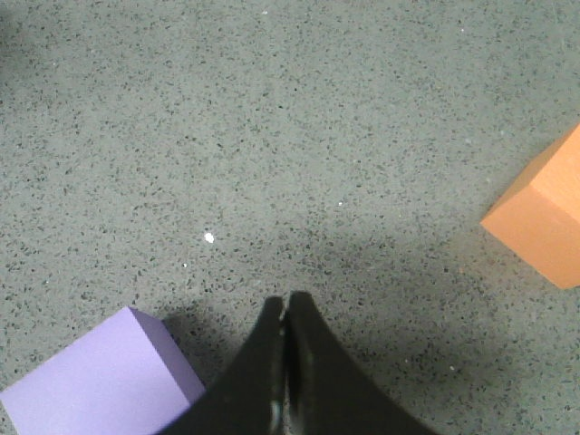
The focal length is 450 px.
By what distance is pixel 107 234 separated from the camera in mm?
271

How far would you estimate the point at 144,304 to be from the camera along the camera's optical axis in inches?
10.11

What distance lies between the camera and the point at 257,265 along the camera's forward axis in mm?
266

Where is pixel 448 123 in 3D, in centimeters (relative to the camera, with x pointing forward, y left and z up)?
(30.3, -10.9, 5.6)

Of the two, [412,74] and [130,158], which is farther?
[412,74]

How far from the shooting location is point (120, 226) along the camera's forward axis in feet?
0.895

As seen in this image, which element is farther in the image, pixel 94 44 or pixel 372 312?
pixel 94 44

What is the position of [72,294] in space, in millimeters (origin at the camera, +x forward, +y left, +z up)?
(258, 123, -50)

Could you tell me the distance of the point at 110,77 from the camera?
30.9cm

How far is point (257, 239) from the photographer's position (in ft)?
0.892

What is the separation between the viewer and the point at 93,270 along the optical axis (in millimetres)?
263

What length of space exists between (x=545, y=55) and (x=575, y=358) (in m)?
0.208

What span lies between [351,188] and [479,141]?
0.308 ft

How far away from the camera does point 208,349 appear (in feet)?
0.818

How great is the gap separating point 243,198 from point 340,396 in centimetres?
21.8

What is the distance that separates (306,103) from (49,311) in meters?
0.203

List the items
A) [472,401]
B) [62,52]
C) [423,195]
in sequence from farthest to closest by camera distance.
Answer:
[62,52] → [423,195] → [472,401]

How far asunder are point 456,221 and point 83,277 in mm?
226

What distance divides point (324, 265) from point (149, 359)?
116mm

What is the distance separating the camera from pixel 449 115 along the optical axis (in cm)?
30.5

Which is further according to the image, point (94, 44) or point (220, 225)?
point (94, 44)

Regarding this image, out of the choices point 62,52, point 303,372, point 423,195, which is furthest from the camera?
point 62,52

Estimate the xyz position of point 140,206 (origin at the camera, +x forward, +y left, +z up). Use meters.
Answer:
(0.277, 0.091, 0.001)
